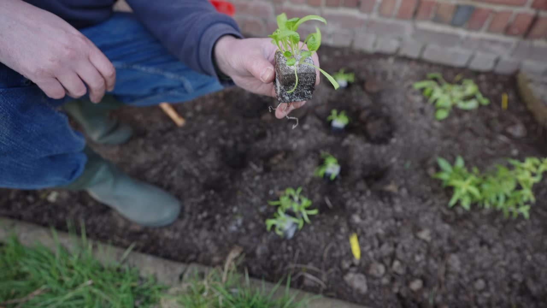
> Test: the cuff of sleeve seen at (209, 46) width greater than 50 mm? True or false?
true
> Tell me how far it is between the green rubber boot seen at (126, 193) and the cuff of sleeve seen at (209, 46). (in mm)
376 mm
